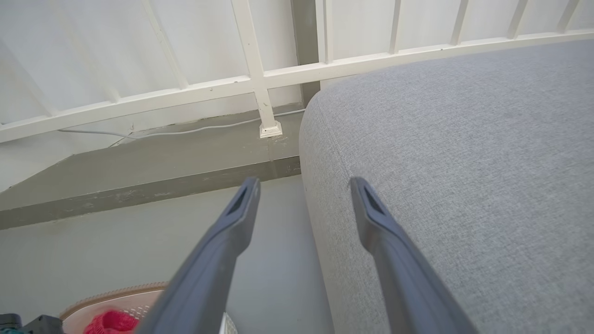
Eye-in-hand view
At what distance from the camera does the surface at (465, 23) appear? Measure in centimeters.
57.7 cm.

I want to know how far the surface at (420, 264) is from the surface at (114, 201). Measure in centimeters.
80.1 cm.

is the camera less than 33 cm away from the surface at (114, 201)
No.

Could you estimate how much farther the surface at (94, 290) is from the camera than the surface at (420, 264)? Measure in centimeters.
41.8 cm.

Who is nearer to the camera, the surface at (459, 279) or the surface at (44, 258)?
The surface at (459, 279).

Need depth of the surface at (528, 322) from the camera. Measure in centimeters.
10.5 cm.

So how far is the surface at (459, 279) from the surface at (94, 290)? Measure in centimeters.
68.4 cm.

